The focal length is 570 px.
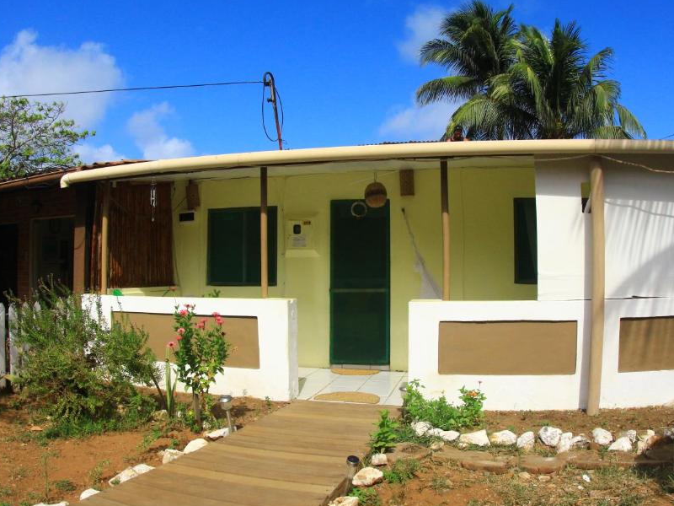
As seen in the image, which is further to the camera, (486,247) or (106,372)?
(486,247)

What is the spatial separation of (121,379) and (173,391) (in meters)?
0.48

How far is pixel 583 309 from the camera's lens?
5.52m

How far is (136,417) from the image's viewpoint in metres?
5.38

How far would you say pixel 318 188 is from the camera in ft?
25.1

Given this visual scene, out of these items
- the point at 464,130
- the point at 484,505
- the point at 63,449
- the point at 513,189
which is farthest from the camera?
the point at 464,130

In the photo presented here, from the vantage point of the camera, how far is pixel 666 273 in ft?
18.3

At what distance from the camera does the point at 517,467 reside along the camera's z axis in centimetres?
418

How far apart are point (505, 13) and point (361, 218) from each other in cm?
2081

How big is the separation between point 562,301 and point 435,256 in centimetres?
205

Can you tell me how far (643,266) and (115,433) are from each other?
17.1 feet

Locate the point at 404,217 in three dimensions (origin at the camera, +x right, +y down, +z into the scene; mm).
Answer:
(876, -463, 7387)

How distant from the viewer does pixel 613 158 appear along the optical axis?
5420mm

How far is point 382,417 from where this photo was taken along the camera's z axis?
453 cm

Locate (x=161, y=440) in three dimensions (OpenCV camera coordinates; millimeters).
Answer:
(-1514, 1615, 4946)

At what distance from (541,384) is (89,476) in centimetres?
404

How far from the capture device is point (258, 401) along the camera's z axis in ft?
19.7

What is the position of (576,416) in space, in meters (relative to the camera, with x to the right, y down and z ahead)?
(2.25, 1.53, 5.36)

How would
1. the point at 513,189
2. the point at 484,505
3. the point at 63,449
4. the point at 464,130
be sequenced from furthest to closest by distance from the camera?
1. the point at 464,130
2. the point at 513,189
3. the point at 63,449
4. the point at 484,505

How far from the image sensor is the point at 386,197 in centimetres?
716

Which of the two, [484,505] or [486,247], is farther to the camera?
[486,247]

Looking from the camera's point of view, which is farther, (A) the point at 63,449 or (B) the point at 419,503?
(A) the point at 63,449

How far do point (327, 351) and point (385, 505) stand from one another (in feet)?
12.7
